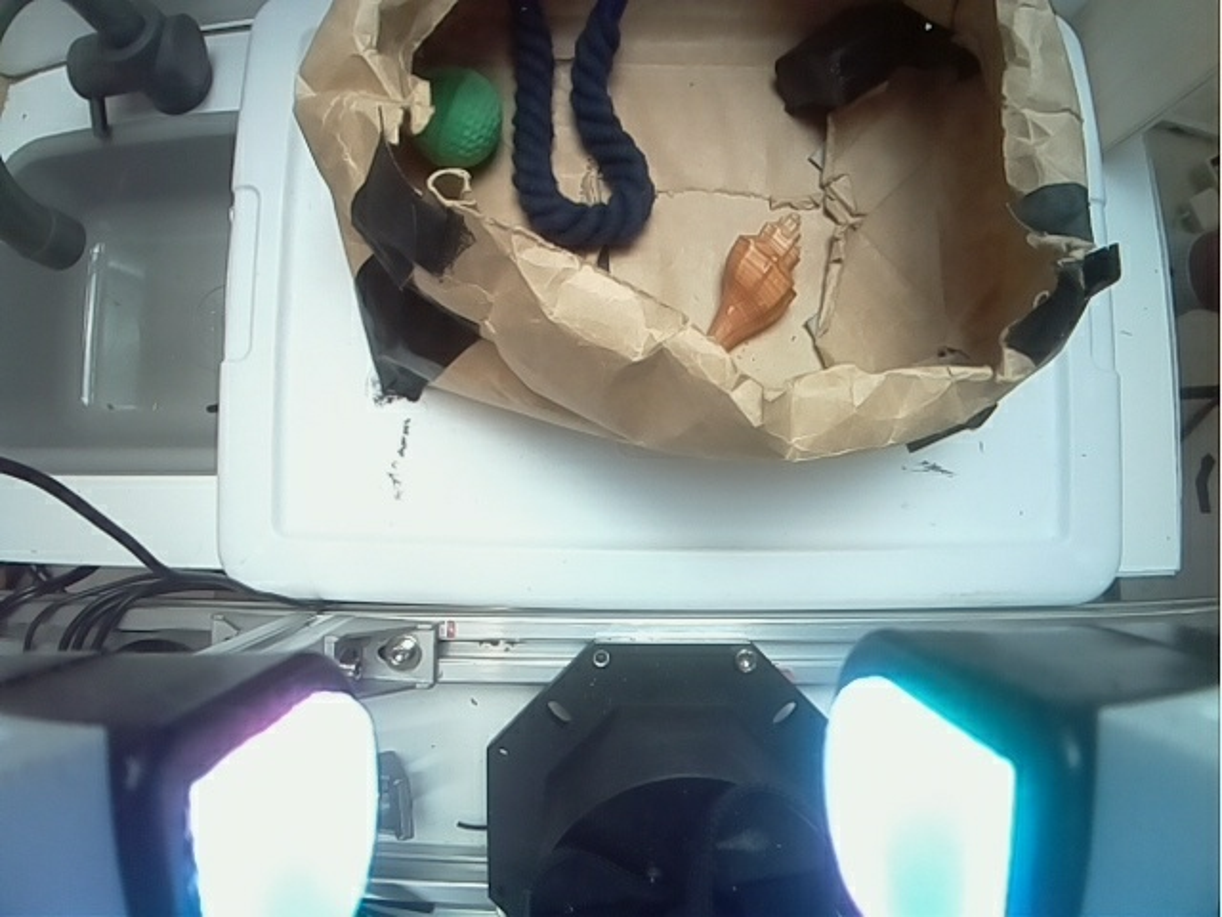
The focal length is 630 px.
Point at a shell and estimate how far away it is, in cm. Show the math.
Position in the image: (758, 281)
Endpoints: (745, 340), (773, 221)
Span in the image = √((773 − 745)² + (340 − 221)²) = 122 px
Actual span ≈ 5.2 cm
Depth = focal length × actual span ÷ span in the image = 630 × 5.2 ÷ 122 = 26.9 cm
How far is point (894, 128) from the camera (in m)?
0.28
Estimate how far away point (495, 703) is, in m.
0.28
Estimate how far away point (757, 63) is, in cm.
28.8
